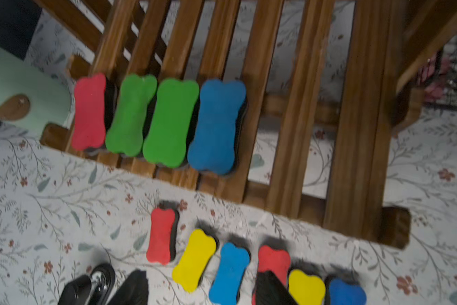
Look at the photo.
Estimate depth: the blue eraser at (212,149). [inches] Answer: around 7.0 inches
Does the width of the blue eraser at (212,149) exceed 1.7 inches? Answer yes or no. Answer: no
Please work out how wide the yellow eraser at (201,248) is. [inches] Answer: around 1.3 inches
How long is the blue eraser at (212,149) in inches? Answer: around 2.6 inches
